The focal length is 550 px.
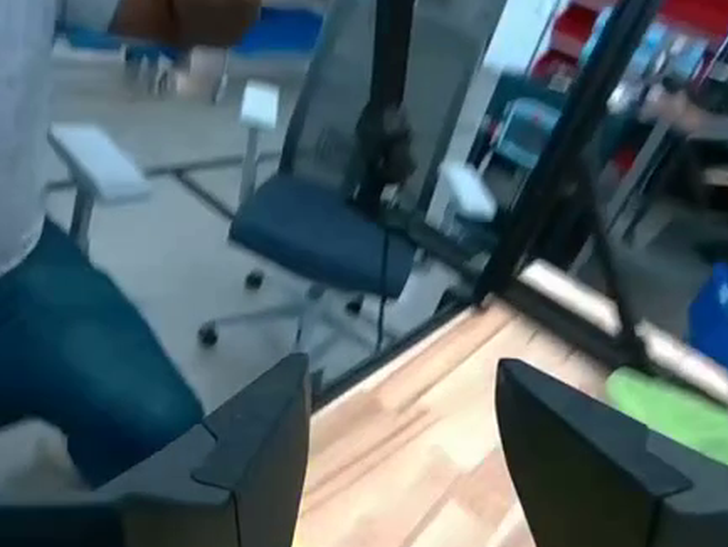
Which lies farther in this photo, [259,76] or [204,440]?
[259,76]

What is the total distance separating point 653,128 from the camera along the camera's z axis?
2.29 metres

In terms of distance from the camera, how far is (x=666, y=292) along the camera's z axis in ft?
8.45

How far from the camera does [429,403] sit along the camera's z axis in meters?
0.56

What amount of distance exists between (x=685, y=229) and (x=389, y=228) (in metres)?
3.00

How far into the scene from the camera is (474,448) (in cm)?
53.0

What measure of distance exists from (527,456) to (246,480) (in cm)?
4.9

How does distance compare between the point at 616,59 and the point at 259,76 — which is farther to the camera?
the point at 259,76

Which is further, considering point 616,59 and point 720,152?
point 616,59

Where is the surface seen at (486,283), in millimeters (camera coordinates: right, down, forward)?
(174, 15, 778)

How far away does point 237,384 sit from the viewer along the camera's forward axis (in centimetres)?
159.2

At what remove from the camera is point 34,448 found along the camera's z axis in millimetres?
1229

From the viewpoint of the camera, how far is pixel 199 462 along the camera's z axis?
62 millimetres

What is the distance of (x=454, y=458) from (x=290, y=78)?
12.536 feet

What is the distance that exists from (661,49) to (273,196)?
77.51 inches

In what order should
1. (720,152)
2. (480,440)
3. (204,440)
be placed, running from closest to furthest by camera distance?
1. (204,440)
2. (720,152)
3. (480,440)

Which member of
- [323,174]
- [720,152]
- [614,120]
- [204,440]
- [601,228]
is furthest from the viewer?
[614,120]

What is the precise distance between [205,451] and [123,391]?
772mm

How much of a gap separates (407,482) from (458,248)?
1.437 feet

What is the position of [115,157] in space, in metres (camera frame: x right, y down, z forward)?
(-0.432, -0.201, 0.932)

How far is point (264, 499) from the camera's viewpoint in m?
0.07

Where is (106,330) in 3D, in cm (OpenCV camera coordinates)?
(-37.3, 8.3, 77.4)

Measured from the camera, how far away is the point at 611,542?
67 mm
